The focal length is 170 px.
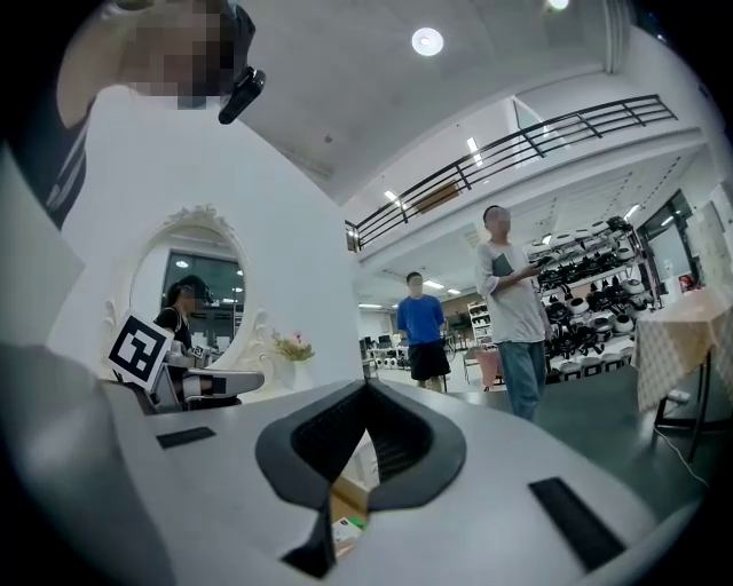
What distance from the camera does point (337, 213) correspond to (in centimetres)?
126.5

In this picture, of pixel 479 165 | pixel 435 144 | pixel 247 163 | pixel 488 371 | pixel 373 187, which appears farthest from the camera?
pixel 373 187

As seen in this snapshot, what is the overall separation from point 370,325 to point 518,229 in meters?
3.92

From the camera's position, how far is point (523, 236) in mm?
2639

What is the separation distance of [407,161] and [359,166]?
1183mm

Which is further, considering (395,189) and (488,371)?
(395,189)

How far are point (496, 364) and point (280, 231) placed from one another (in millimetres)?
2697

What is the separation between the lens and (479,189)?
194.7cm

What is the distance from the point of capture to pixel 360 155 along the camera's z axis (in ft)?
11.43

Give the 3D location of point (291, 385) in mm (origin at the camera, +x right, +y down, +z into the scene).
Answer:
(-302, 367, 620)

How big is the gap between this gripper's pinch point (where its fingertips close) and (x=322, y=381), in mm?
791

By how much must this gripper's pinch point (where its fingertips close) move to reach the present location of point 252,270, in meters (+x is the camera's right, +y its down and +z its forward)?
(-0.470, -0.150, 0.541)

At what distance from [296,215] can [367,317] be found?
386.4 cm

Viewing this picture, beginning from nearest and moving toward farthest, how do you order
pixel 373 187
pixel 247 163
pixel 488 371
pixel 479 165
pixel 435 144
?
pixel 247 163, pixel 488 371, pixel 479 165, pixel 435 144, pixel 373 187

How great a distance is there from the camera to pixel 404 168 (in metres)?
3.69

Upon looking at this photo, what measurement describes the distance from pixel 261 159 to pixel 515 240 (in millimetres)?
4171

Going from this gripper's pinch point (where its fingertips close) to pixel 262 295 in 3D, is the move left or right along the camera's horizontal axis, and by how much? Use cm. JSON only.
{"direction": "left", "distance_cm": 42.6}

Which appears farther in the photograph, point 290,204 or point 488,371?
point 488,371

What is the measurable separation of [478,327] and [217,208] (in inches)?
241.94

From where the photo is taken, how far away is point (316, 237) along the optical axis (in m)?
1.02

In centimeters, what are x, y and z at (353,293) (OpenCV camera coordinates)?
(-9.0, -0.2, 115.9)

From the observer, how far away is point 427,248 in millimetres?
2806

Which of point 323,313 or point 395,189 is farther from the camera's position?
point 395,189

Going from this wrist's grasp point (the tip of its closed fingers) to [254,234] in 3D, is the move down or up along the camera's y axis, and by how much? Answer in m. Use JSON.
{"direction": "up", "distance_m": 0.327}

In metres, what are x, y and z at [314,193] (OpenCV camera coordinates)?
(-0.371, -0.711, 1.107)

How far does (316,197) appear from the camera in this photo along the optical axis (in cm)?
111.7

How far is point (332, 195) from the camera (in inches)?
175.47
